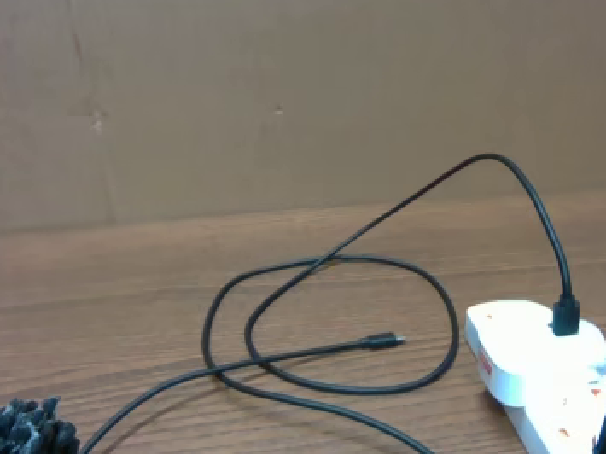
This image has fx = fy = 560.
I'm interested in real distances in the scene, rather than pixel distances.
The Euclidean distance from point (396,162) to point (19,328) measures 40.1 cm.
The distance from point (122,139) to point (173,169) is 6.1 cm.
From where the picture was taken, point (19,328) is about 45.4 cm away.
